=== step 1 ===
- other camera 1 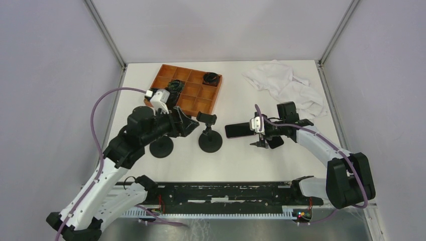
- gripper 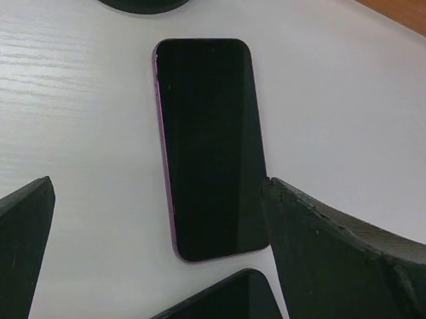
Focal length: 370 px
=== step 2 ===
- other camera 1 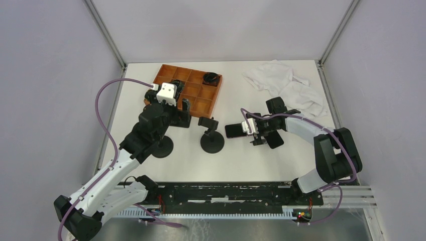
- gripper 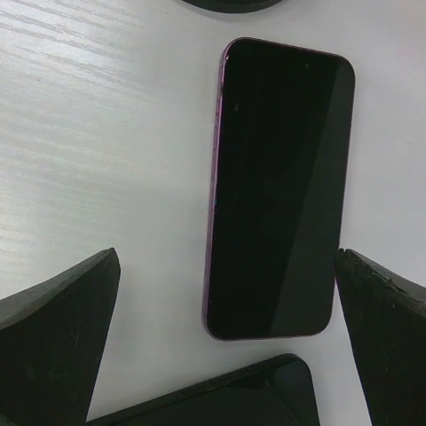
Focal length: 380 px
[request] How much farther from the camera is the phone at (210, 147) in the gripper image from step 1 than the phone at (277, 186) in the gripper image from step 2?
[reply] 5.3cm
